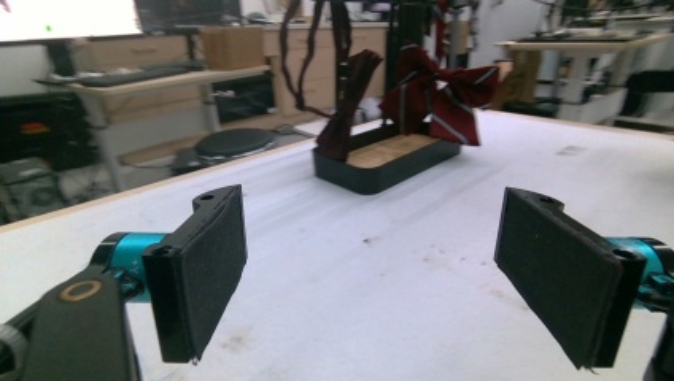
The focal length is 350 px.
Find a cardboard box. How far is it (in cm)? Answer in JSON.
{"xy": [232, 43], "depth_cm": 151.2}
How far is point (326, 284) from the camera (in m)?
0.235
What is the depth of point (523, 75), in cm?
207.3
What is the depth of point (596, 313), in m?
0.066
